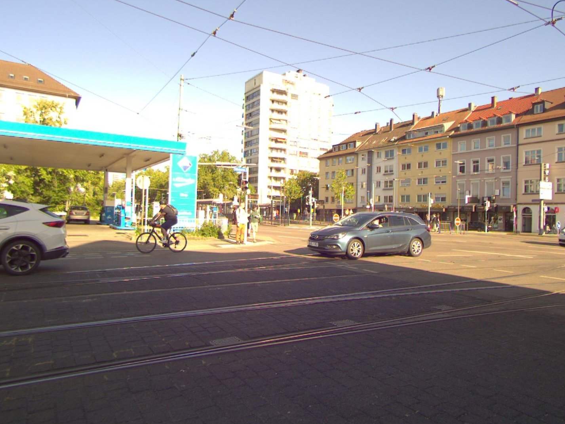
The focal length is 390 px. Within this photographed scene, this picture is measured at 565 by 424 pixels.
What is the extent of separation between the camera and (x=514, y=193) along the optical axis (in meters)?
55.9

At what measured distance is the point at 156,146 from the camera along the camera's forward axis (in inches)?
876

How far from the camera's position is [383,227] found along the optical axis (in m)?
12.9

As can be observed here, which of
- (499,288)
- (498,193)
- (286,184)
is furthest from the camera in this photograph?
(286,184)

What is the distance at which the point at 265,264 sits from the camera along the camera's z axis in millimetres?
9603

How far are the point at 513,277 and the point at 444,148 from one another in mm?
61012

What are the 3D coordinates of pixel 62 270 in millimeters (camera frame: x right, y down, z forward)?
(-4513, 1162, 7791)

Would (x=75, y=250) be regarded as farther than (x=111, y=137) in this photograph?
No

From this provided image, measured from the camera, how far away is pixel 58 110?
162 feet

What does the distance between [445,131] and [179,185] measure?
5614cm

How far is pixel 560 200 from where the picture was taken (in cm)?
5137

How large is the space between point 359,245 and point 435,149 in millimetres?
59830

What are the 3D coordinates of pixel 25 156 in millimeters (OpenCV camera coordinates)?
(-19463, -4009, 28485)

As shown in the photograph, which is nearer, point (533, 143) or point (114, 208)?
point (114, 208)

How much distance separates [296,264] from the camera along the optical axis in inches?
386

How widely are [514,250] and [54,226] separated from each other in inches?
620

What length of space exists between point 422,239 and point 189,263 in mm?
8381

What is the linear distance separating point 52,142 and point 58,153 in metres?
5.39

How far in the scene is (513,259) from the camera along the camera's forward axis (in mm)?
12726

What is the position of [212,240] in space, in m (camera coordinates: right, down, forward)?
(-3.11, 1.21, 17.20)

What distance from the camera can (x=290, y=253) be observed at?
12.3 m

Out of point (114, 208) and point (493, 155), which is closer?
point (114, 208)

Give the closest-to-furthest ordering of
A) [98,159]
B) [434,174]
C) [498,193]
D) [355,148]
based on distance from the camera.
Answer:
[98,159], [498,193], [434,174], [355,148]
